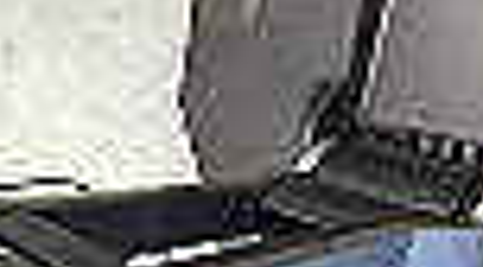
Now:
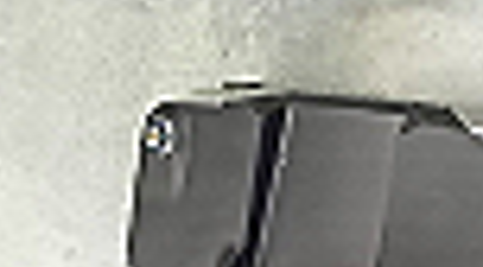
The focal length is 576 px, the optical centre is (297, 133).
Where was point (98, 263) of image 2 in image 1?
[136, 153]
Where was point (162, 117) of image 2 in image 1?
out of view
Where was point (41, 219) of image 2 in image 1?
[69, 108]
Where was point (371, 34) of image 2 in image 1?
out of view
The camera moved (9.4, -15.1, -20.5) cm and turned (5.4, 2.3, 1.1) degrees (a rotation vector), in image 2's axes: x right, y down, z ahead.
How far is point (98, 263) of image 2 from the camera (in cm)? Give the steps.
Same point in image 1: (136, 153)
Lens distortion: small
With the camera's turn undone = (136, 153) rotated by (-5.4, -2.3, -1.1) degrees = (110, 212)
Shift in y = 212 − 263 = -51 px
Pixels from centre = 212 − 133 = 79 px
Depth = (focal length × move down − pixels from centre × move ahead) / shift = (576 × (-15.1) − 79 × (-20.5)) / (-51) = (-8697.6 − (-1619.5)) / (-51) = -7078.1 / (-51) = 138.8 cm
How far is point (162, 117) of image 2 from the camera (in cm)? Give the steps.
Same point in image 1: out of view, so can't triangulate
Depth ≈ 83.3 cm
